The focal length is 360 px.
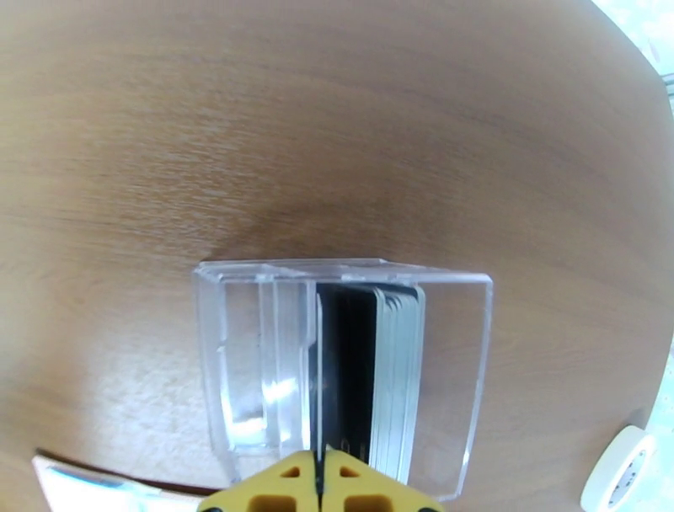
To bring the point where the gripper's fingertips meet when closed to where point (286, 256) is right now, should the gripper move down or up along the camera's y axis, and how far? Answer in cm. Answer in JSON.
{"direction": "up", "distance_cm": 6.0}

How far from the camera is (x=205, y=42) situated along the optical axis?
0.486 ft

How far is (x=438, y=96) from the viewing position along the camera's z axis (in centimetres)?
17.5

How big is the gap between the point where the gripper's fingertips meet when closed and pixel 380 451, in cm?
2.6

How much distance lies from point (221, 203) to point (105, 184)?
0.066 metres

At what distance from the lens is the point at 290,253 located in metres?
0.171

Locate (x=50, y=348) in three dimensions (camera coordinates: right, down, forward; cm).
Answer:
(-16.0, 3.9, 15.0)

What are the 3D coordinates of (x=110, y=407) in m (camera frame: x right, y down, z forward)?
(-0.124, 0.072, 0.161)

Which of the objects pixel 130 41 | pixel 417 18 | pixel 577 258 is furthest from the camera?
pixel 577 258

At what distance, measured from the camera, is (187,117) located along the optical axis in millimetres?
153

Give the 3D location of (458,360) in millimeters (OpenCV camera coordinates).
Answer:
(75, 47, 195)

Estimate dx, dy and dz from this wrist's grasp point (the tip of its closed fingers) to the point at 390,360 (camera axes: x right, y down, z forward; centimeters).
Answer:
(1.5, -2.5, 1.2)

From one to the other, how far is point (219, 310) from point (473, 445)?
18.5 cm

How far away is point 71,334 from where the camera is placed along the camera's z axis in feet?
0.500

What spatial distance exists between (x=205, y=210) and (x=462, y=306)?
146mm

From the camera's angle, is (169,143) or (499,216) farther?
(499,216)

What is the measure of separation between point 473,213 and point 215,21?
184 millimetres

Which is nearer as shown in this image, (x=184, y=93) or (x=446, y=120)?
(x=184, y=93)

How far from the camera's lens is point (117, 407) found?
0.162m

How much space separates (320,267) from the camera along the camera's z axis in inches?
6.79

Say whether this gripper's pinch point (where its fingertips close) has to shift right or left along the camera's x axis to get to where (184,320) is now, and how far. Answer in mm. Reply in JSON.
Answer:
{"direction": "left", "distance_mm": 74}

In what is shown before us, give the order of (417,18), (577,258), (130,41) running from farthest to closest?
(577,258), (417,18), (130,41)

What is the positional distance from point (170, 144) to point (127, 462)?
18.3 centimetres

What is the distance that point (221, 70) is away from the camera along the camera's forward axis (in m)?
0.152

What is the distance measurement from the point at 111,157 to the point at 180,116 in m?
0.042

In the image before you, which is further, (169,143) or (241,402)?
(241,402)

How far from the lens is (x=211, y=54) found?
5.90 inches
